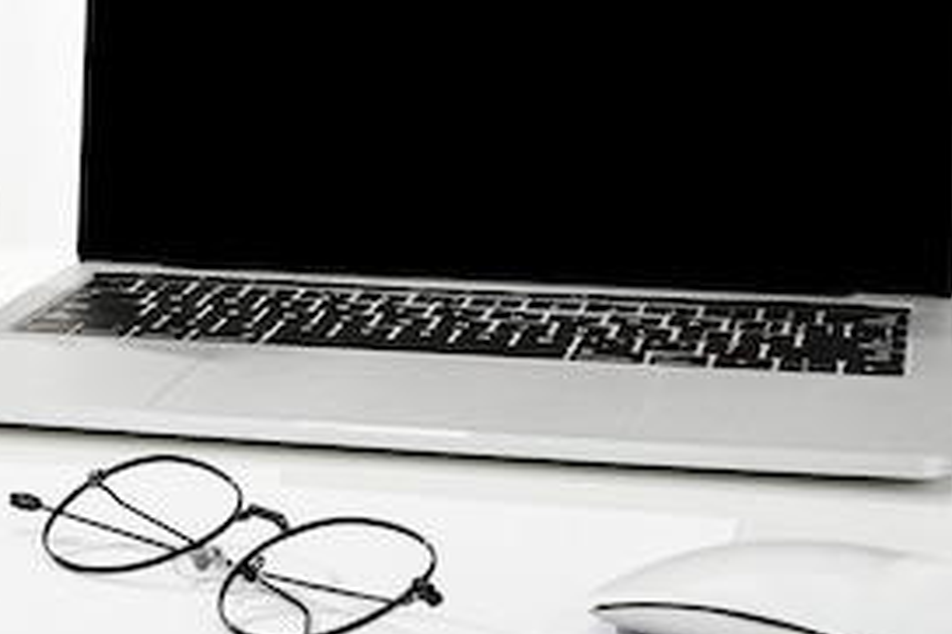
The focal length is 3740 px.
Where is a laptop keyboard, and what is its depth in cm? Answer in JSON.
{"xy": [488, 324], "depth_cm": 111.3}
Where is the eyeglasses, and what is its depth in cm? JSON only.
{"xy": [253, 583], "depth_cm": 88.2}
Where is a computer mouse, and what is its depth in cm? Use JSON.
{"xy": [862, 625], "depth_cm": 80.4}
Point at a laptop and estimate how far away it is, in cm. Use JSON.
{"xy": [516, 82], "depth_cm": 119.4}
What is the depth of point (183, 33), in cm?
121.6
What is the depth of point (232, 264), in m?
1.20
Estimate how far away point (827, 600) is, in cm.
81.3
